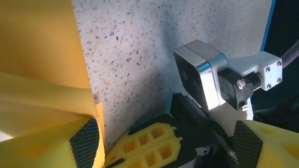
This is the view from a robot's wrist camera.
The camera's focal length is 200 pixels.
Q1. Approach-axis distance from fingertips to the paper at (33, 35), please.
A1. 1.6 centimeters.

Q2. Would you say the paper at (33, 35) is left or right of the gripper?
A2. Left.

